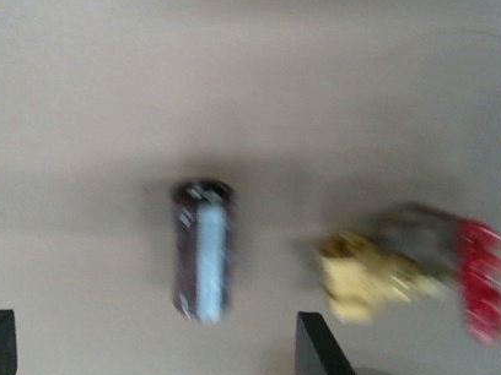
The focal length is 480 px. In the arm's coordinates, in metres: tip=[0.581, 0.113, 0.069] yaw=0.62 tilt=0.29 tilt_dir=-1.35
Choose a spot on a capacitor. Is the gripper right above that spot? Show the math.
Capacitor: pixel (204, 248)
Going straight down, the gripper lands at: (176, 251)
Gap right in the image ≈ 0.013 m
Gap up in the image ≈ 0.004 m
Image right, in the arm's axes = (cos(yaw), sin(yaw)) = (cos(0.62), sin(0.62)) = (0.814, 0.581)
Image up, in the arm's axes = (-sin(yaw), cos(yaw)) = (-0.581, 0.814)
Move = gap right × image right + gap up × image up = 0.013 × (0.814, 0.581) + 0.004 × (-0.581, 0.814) = (0.008, 0.011) m
New position = tip + move = (0.581, 0.113) + (0.008, 0.011) = (0.589, 0.124) m
Distance to move = √(0.008² + 0.011²) = 0.014 m
Lined up (within 0.02 m)? 0.014 < 0.02, so yes
